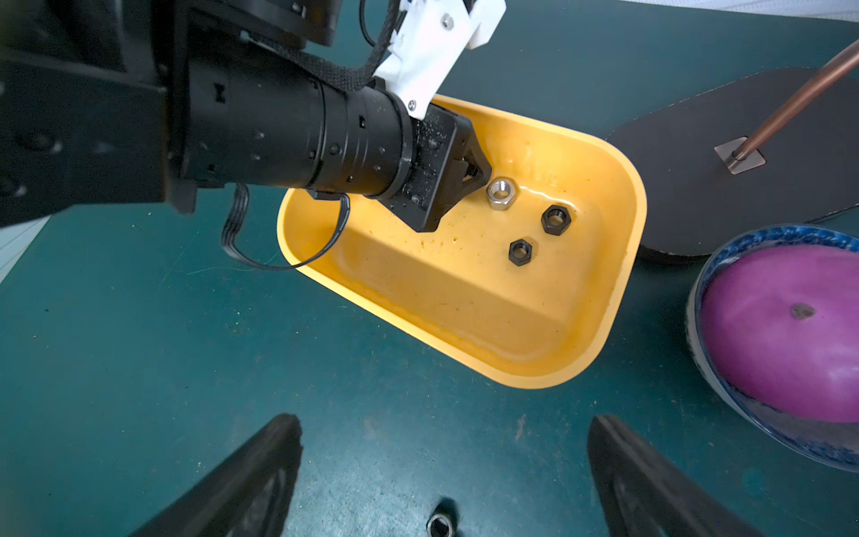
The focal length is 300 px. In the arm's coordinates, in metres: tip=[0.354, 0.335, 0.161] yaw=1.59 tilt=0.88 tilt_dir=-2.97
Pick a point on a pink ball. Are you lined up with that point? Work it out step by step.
Pink ball: at (780, 306)
Going straight down, the gripper lands at: (473, 414)
Offset right in the image ≈ 0.159 m
Offset up in the image ≈ 0.050 m
Image right, in the arm's axes = (cos(yaw), sin(yaw)) = (cos(1.59), sin(1.59)) = (-0.019, 1.000)
Image up, in the arm's axes = (-sin(yaw), cos(yaw)) = (-1.000, -0.019)
Move = offset right · image right + offset up · image up = 0.159 · (-0.019, 1.000) + 0.050 · (-1.000, -0.019) = (-0.053, 0.158) m
Goal = tip + move = (0.354, 0.335) + (-0.053, 0.158) = (0.301, 0.493) m
Distance to move = √((-0.053)² + 0.158²) = 0.167 m
Lined up (within 0.02 m)? 0.167 ≥ 0.02, so no
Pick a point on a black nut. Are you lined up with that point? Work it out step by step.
Black nut: at (556, 219)
Going straight down, the gripper lands at: (473, 414)
Offset right in the image ≈ 0.077 m
Offset up in the image ≈ 0.142 m
Image right, in the arm's axes = (cos(yaw), sin(yaw)) = (cos(1.59), sin(1.59)) = (-0.019, 1.000)
Image up, in the arm's axes = (-sin(yaw), cos(yaw)) = (-1.000, -0.019)
Move = offset right · image right + offset up · image up = 0.077 · (-0.019, 1.000) + 0.142 · (-1.000, -0.019) = (-0.143, 0.074) m
Goal = tip + move = (0.354, 0.335) + (-0.143, 0.074) = (0.211, 0.409) m
Distance to move = √((-0.143)² + 0.074²) = 0.161 m
Lined up (within 0.02 m)? 0.161 ≥ 0.02, so no
